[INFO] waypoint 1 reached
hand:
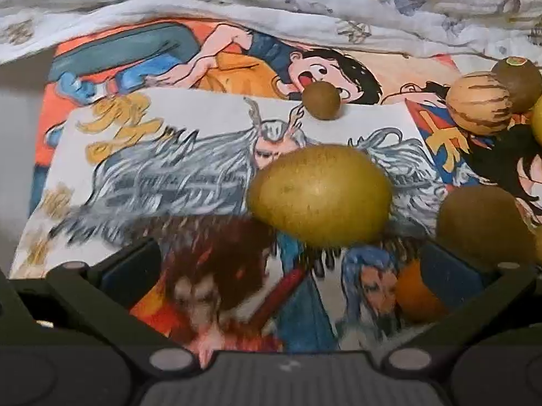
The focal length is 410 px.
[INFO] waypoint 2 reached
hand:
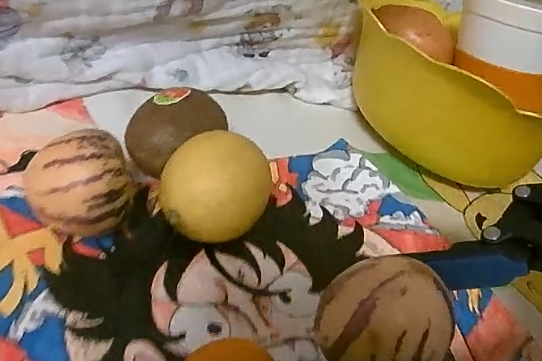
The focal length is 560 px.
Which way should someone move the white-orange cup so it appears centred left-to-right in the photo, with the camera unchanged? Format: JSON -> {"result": "left"}
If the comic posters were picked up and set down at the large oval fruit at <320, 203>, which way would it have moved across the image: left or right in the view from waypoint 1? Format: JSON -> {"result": "right"}
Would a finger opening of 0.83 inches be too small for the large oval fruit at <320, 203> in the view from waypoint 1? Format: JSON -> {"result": true}
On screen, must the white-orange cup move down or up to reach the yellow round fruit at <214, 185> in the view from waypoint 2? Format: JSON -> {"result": "down"}
